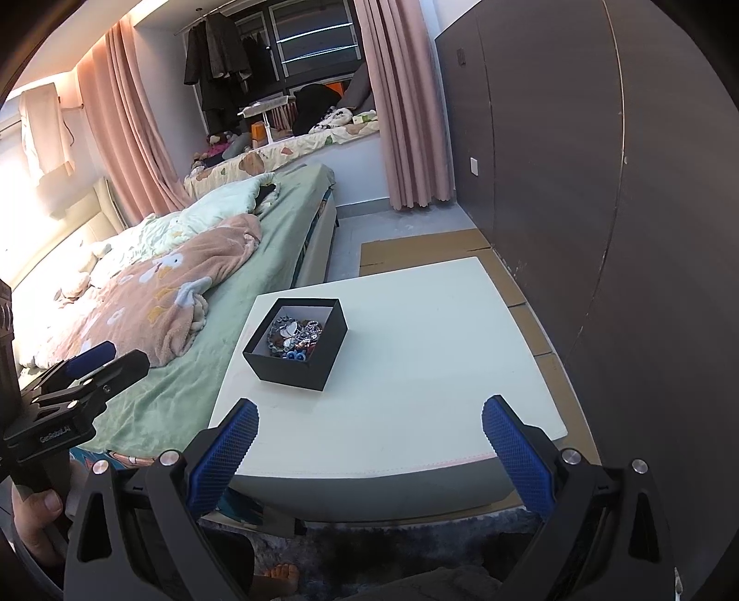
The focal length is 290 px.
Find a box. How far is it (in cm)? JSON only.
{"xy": [311, 374], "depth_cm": 33.6}
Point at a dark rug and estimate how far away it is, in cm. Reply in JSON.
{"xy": [381, 551], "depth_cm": 49.0}
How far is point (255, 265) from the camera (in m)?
0.696
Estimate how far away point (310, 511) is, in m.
0.432
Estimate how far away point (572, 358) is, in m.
0.701
